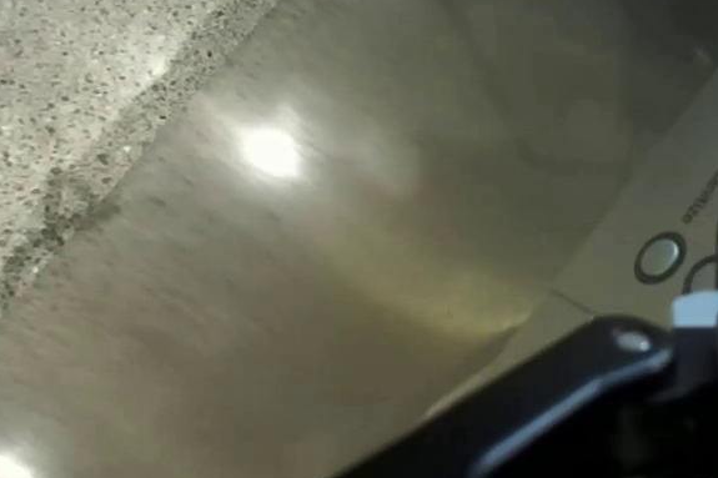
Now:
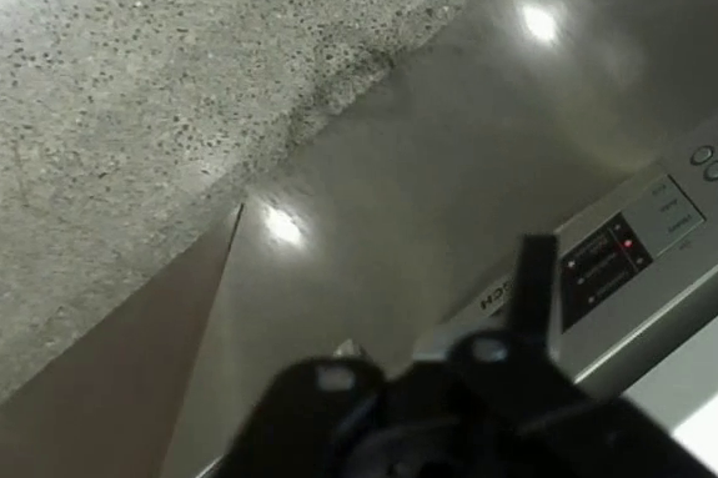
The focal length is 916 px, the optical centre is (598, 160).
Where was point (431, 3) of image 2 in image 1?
[103, 146]
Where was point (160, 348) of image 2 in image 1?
out of view
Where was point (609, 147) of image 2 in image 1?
[429, 284]
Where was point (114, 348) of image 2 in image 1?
out of view
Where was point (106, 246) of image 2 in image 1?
out of view
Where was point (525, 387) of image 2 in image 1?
on the gripper
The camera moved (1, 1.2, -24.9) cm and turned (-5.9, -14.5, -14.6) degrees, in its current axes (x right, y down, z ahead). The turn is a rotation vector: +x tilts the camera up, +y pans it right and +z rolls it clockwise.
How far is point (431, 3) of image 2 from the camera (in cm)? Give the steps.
Same point in image 1: (103, 146)
Lens distortion: small
Without the rotation = (103, 146) rotated by (5.9, 14.5, 14.6) degrees = (394, -29)
Disparity in x = 394 − 431 = -37 px
Pixels from centre = 394 − 598 = -204 px
Depth = (focal length × move right − pixels from centre × move ahead) / disparity = (916 × 1 − (-204) × (-24.9)) / (-37) = (916 − 5079.6) / (-37) = -4163.6 / (-37) = 112.5 cm
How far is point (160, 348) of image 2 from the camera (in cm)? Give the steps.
Same point in image 1: out of view, so can't triangulate
Estimated depth ≈ 84.8 cm
